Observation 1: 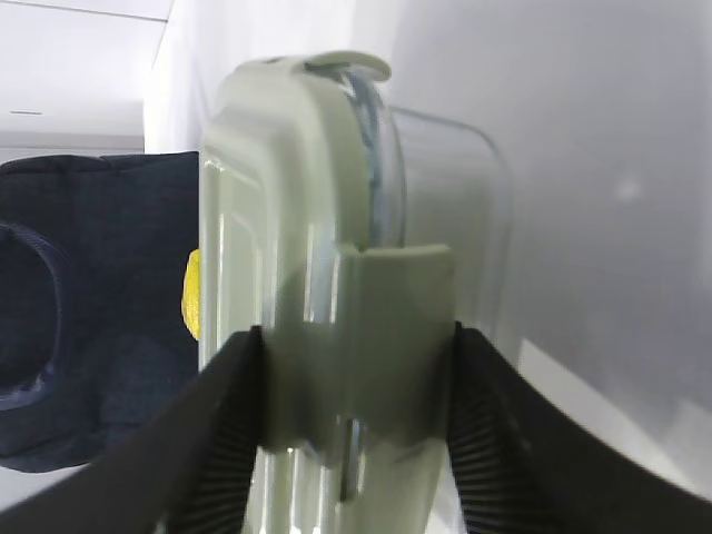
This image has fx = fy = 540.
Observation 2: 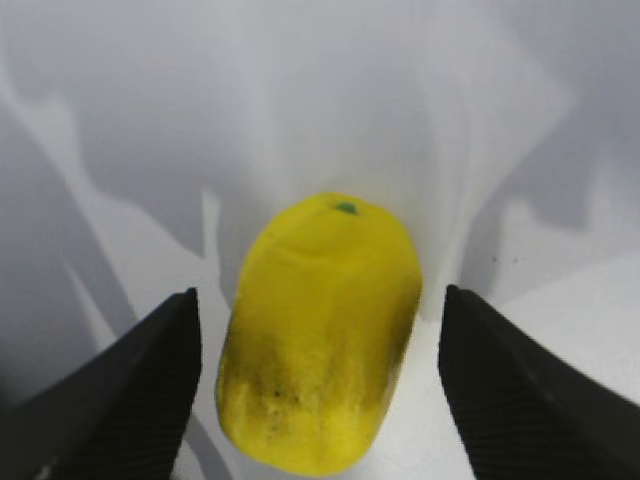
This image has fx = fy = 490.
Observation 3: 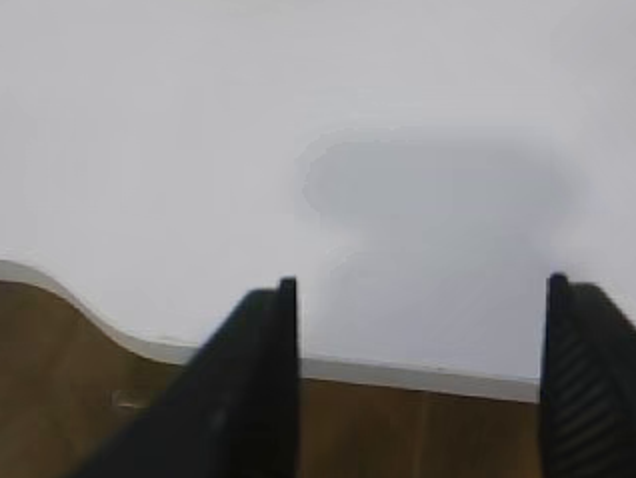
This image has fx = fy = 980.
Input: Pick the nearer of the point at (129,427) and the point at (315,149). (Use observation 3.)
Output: The point at (129,427)
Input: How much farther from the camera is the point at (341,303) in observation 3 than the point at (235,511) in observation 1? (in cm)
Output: 25.6 centimetres
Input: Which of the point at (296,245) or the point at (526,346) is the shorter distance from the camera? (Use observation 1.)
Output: The point at (296,245)
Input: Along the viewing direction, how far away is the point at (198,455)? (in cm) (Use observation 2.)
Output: 18.0 centimetres
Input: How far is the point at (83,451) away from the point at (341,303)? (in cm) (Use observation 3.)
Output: 97.9 centimetres
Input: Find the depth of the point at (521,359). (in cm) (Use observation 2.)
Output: 8.5 centimetres
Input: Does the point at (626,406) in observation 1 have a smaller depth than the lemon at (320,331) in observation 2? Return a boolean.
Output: False
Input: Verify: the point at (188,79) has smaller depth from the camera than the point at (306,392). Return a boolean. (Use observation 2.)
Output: False
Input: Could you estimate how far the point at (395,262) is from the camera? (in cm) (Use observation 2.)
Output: 10.9 centimetres
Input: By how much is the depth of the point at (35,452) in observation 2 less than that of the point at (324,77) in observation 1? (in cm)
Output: 4.7 centimetres
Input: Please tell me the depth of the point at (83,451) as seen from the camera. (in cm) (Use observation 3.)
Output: 125.3 centimetres
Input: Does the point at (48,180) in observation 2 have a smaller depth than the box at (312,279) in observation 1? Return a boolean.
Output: False
